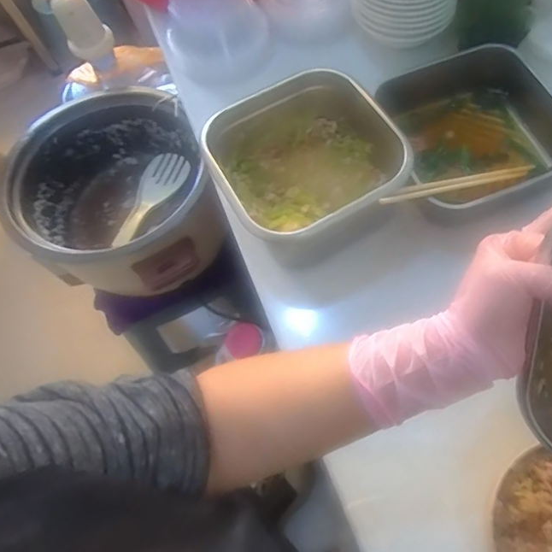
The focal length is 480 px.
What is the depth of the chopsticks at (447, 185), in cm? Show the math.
Endpoints: (379, 199), (532, 170)
Real size ~ 16.8 cm
Apparent size = sqrt((532 - 379)**2 + (199 - 170)**2) = 156 px
Distance = focal length * real size / apparent size = 480 * 16.8 / 156 = 51.7 cm
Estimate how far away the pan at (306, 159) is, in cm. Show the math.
Endpoints: (233, 210), (386, 113)
Real size ~ 20.0 cm
Apparent size = sqrt((386 - 233)**2 + (210 - 113)**2) = 181 px
Distance = focal length * real size / apparent size = 480 * 20.0 / 181 = 53.0 cm
